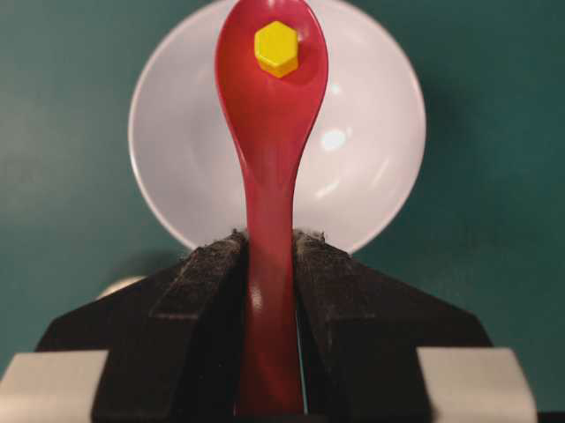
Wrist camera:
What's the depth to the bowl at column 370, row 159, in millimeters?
Close to 334 mm.
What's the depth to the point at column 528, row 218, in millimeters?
Close to 351 mm.
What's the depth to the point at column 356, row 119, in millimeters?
Close to 346 mm.
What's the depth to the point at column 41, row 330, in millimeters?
Close to 354 mm.
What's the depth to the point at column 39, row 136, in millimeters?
Close to 371 mm.
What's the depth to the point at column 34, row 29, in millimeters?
Close to 382 mm.
